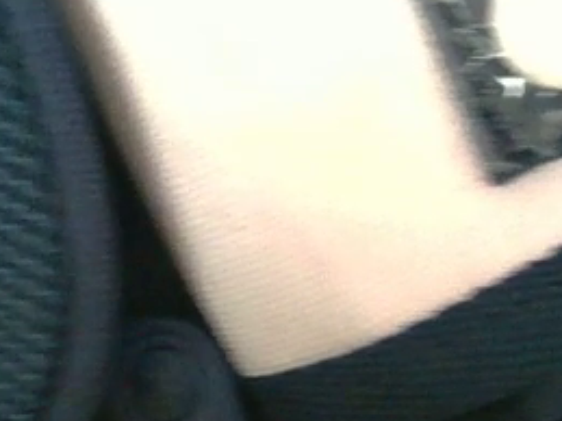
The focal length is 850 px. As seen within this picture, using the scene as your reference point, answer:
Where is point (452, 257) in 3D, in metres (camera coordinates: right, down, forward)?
(0.017, 0.005, 0.082)

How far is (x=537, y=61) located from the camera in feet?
0.255

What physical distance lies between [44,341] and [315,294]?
0.026 m

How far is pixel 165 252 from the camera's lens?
8.6 cm

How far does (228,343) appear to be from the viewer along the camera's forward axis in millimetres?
86

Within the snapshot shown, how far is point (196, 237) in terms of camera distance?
0.268 ft

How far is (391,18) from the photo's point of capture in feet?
0.253

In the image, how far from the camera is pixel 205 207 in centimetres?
8.1

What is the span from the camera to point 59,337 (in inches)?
3.06

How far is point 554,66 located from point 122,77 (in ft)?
0.129

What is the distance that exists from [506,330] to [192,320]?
32 mm

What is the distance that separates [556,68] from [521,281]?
21mm

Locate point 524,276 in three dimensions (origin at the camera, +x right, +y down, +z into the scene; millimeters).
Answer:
(24, 7, 83)

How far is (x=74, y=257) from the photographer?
0.077 metres

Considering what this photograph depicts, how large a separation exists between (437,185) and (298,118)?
15 millimetres

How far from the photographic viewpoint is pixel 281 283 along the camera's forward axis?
0.083m

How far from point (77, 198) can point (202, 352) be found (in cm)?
2.1

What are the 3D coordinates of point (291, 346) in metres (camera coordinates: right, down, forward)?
(0.001, 0.014, 0.085)
